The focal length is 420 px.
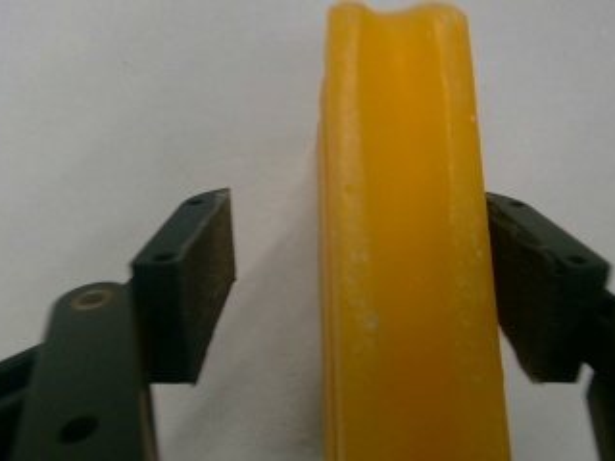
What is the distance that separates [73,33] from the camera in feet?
0.517

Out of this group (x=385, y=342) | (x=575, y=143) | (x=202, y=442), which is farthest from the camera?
(x=575, y=143)

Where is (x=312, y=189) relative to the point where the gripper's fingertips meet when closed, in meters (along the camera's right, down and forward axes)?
(-0.007, -0.010, 0.041)

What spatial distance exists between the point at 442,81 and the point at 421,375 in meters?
0.059

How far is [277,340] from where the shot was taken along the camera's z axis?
138 millimetres

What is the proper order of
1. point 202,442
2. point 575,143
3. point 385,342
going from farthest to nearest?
point 575,143
point 202,442
point 385,342

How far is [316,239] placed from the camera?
0.145 meters

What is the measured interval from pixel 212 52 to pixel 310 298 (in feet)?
0.321

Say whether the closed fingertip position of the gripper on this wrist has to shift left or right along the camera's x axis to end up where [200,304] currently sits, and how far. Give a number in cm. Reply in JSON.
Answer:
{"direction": "left", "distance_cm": 3.0}

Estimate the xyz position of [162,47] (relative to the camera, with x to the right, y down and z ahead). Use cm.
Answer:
(-5.4, -6.8, 15.7)

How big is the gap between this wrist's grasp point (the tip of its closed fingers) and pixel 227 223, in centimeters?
2.9

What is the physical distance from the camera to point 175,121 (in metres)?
0.152

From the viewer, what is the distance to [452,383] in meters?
0.075

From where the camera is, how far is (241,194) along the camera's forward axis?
0.483ft

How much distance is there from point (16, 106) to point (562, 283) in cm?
17.7

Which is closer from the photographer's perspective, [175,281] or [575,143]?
[175,281]

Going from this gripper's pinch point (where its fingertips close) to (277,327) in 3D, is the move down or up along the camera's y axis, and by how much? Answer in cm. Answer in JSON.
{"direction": "down", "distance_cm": 3.7}

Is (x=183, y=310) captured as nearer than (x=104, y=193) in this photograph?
Yes

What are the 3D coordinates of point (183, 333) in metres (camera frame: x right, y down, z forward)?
(-0.022, 0.019, 0.077)

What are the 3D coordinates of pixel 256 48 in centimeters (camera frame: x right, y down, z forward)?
(-1.9, -6.8, 15.7)

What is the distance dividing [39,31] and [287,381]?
6.11 inches

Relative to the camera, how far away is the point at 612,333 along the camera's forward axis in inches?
2.65

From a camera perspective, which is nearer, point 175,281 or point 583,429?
point 175,281

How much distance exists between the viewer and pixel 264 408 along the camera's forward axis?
0.441 feet

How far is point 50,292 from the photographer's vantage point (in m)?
0.140

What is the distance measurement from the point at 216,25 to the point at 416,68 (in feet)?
0.335

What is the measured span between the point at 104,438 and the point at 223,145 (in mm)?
115
